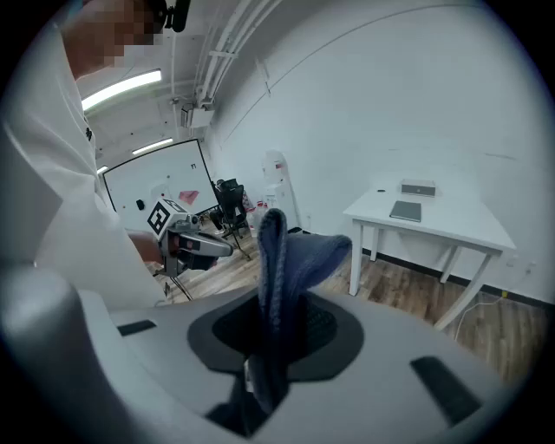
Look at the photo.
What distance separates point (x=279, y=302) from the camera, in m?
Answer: Point (x=279, y=302) sits about 0.08 meters away.
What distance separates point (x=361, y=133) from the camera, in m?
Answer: Point (x=361, y=133) sits about 0.79 meters away.
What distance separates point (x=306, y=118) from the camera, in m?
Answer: Point (x=306, y=118) sits about 1.07 meters away.
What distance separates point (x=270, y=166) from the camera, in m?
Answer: Point (x=270, y=166) sits about 1.52 meters away.
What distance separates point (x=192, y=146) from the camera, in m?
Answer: Point (x=192, y=146) sits about 1.18 meters away.
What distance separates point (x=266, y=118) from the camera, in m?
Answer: Point (x=266, y=118) sits about 1.43 meters away.
